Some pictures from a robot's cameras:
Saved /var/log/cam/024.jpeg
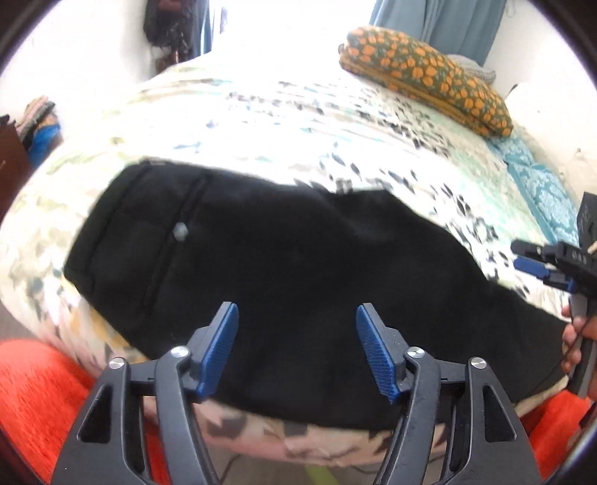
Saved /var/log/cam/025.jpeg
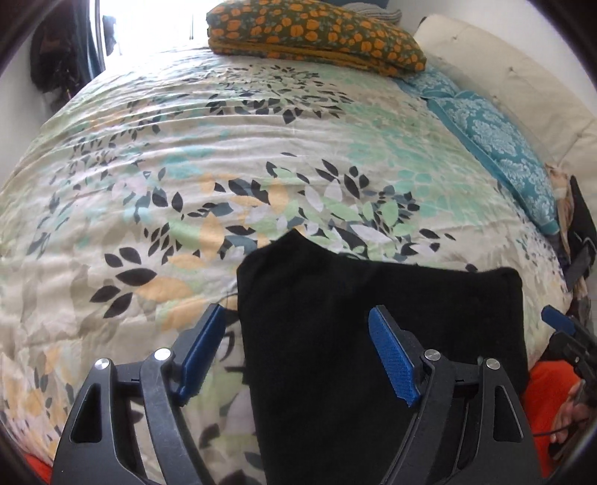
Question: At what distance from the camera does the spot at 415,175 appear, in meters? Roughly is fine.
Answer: Roughly 0.38 m.

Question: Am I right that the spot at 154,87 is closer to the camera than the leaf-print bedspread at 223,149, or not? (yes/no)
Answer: no

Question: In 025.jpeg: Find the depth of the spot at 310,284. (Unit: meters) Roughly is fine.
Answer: 0.19 m from the camera.

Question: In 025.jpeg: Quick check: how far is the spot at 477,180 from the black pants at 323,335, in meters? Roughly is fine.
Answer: Estimated: 0.57 m.

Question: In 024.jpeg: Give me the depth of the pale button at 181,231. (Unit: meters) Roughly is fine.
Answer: Close to 0.17 m.

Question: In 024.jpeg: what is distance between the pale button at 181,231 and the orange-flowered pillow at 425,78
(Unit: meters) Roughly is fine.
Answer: It comes to 1.08 m.

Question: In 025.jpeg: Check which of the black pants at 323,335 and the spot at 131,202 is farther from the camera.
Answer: The spot at 131,202 is farther.

